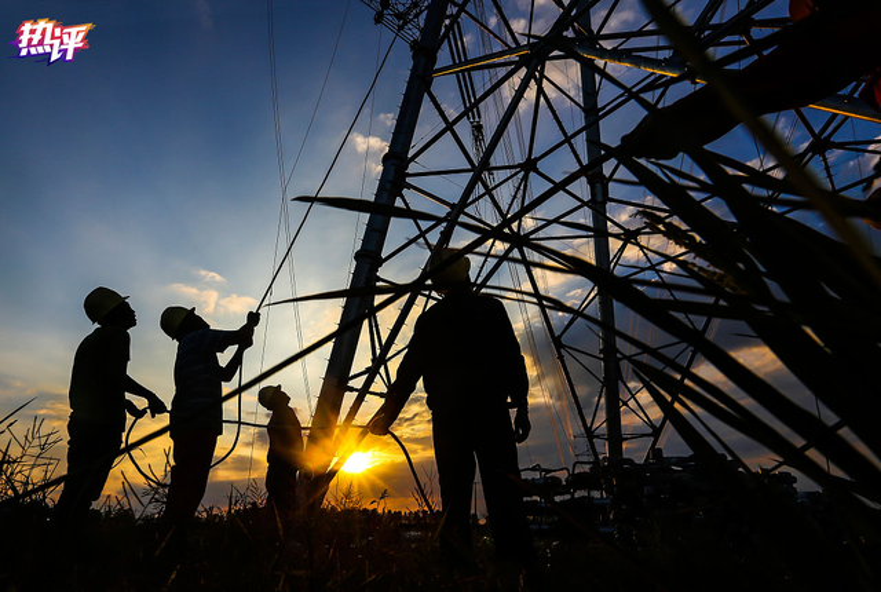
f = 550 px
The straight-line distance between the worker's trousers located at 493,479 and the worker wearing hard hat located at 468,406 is 1.2 ft.
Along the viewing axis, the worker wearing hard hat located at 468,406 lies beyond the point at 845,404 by 6.6 ft.
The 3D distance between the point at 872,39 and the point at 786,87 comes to 0.6 ft.
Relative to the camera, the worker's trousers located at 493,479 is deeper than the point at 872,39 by 4.8 ft.
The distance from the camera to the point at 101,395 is 11.0 ft.
